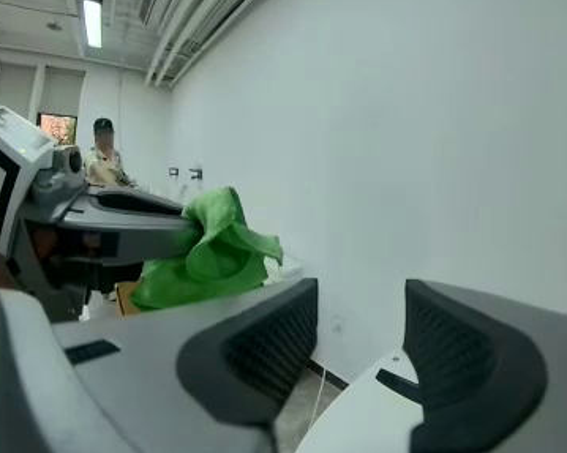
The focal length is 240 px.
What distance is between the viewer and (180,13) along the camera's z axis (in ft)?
5.63

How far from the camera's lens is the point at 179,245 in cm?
19.8

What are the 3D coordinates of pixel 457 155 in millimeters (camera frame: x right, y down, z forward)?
(545, -205, 598)

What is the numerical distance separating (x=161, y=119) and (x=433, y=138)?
459.5 centimetres

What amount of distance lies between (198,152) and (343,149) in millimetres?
2086

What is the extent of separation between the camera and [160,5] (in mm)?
1759

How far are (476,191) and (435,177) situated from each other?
14.8 cm

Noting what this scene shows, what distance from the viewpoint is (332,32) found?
927 mm

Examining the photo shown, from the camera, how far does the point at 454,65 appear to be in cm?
52.5

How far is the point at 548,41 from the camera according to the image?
0.852 feet

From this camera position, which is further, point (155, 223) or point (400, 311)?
point (400, 311)

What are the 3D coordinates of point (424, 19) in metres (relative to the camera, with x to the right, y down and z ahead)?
(0.483, -0.758, 0.555)

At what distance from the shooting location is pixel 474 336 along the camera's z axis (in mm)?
59

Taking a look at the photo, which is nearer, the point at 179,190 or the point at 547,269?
the point at 547,269

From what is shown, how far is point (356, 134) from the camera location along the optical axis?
915 millimetres

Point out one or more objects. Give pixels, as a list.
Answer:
- cloth (206, 248)

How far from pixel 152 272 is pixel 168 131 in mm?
4545

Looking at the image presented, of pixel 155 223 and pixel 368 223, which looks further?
pixel 368 223
